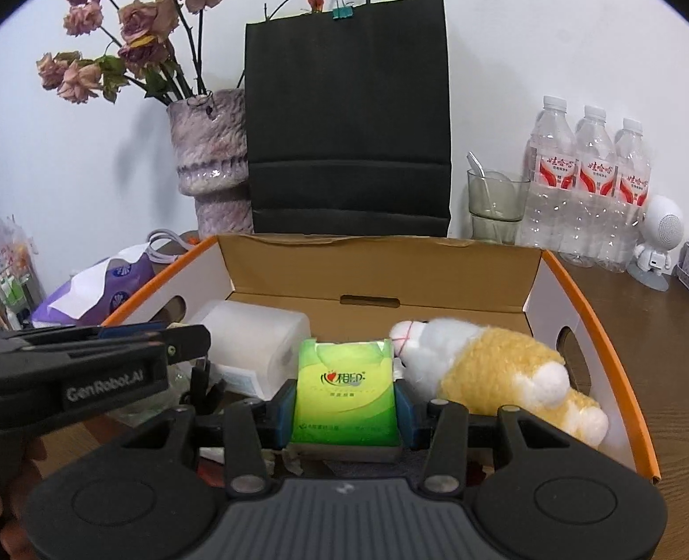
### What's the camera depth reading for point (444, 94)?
Roughly 29.3cm.

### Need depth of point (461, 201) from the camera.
It's 45.4cm away.

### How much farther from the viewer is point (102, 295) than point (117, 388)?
The gap is 15.8cm.

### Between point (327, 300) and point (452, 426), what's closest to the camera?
point (452, 426)

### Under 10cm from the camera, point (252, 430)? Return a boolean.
True

